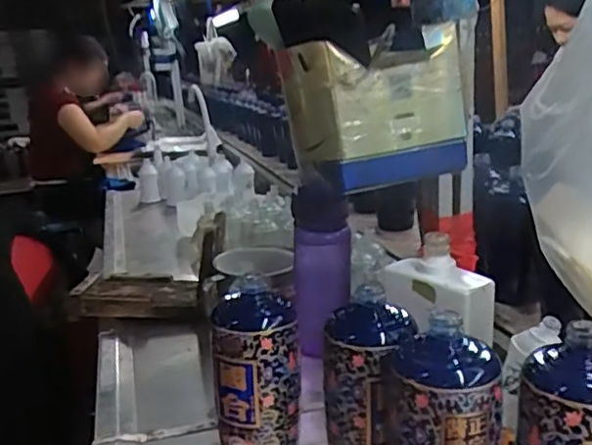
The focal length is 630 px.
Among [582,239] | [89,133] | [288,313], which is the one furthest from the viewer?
[89,133]

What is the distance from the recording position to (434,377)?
46.7 centimetres

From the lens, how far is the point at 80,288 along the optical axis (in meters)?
0.988

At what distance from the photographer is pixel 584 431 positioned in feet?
1.381

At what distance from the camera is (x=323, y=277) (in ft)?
2.736

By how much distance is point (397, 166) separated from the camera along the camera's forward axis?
0.603 metres

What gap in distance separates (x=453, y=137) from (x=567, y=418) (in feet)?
0.934

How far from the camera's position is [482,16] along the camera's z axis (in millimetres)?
1953

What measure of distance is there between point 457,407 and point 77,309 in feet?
2.314

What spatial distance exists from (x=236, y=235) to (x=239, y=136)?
5.394ft

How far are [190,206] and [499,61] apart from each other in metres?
1.171

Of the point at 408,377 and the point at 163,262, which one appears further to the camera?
the point at 163,262

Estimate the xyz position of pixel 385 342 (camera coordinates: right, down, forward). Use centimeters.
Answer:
(7.5, 10.0, 52.5)

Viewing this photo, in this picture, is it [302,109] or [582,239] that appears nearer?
[582,239]

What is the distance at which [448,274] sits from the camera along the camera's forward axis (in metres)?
0.609

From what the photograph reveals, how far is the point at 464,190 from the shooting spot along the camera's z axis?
653 millimetres

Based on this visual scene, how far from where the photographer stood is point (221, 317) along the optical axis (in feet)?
1.921

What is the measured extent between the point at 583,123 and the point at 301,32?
0.277 meters

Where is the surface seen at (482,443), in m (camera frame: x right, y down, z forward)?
(0.136, 0.160, 0.455)

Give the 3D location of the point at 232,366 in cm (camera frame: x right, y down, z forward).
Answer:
(-5.7, 12.9, 56.3)

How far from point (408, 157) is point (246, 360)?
0.795 ft

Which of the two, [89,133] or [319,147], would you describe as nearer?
[319,147]

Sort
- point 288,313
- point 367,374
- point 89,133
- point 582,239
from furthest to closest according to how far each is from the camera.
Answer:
point 89,133 → point 288,313 → point 367,374 → point 582,239
